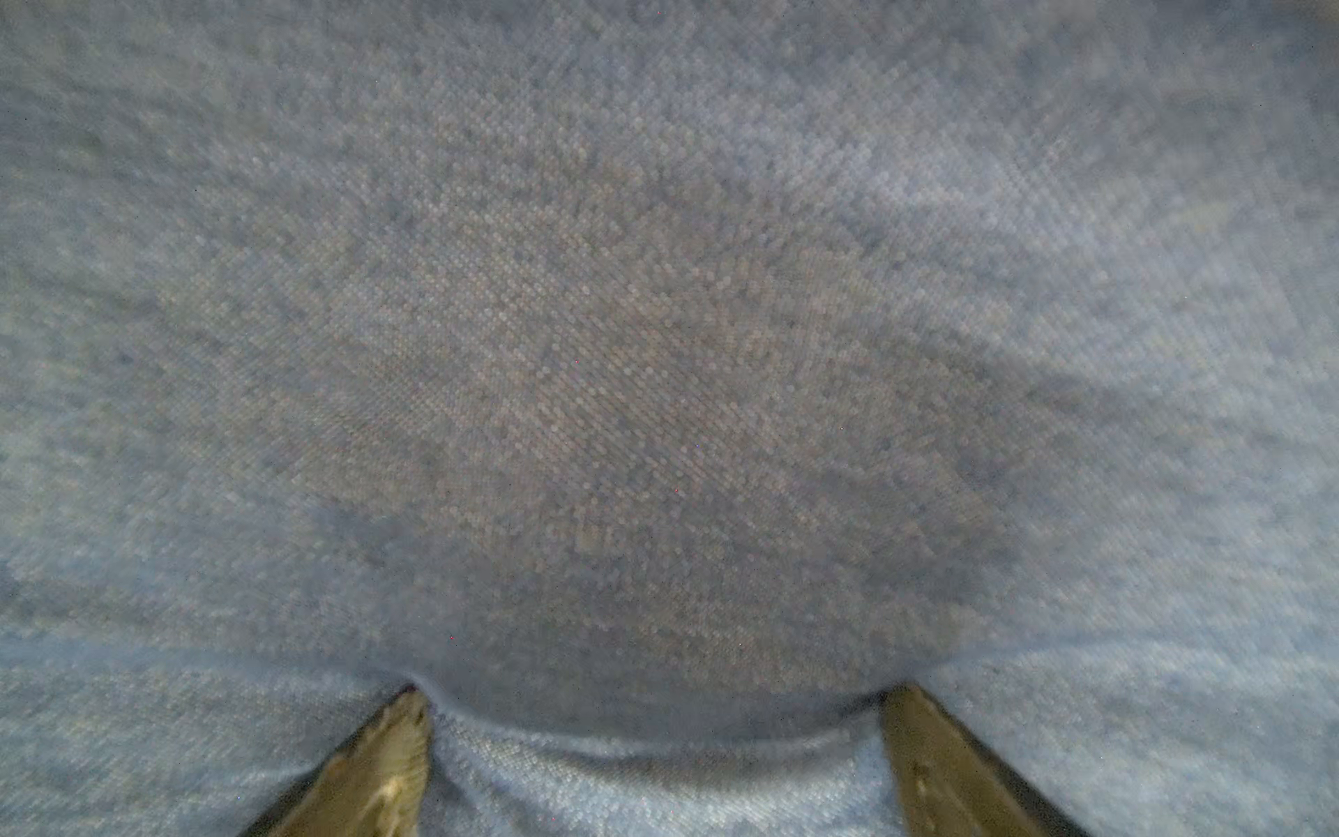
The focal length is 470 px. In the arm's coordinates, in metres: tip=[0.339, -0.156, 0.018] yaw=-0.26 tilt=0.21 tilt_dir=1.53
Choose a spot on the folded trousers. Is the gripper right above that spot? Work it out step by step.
Folded trousers: pixel (653, 363)
Where the gripper would land: (655, 703)
Error right in the image ≈ 0.000 m
Error up in the image ≈ 0.063 m
Image right, in the arm's axes = (cos(yaw), sin(yaw)) = (cos(-0.26), sin(-0.26)) = (0.966, -0.257)
Image up, in the arm's axes = (-sin(yaw), cos(yaw)) = (0.257, 0.966)
Move = error right * image right + error up * image up = 0.000 * (0.966, -0.257) + 0.063 * (0.257, 0.966) = (0.016, 0.061) m
New position = tip + move = (0.339, -0.156) + (0.016, 0.061) = (0.355, -0.095) m
Length of the move = sqrt(0.016^2 + 0.061^2) = 0.063 m
Lined up (within 0.02 m)? 0.063 >= 0.02, so no
